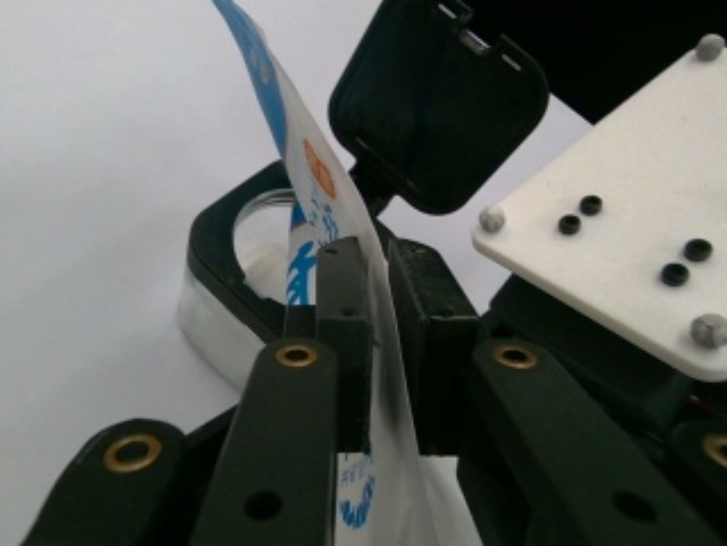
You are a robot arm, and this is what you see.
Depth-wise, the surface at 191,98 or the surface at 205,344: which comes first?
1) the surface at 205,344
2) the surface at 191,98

1)

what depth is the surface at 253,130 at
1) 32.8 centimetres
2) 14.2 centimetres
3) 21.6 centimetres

1)

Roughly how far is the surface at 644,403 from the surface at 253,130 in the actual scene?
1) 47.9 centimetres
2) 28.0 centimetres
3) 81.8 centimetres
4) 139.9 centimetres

2)

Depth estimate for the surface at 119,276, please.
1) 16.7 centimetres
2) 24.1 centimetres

2)

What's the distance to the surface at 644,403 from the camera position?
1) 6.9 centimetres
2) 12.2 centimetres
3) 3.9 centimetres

2)

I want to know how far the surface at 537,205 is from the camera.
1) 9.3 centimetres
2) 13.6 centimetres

2)

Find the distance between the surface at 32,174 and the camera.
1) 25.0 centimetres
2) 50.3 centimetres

1)

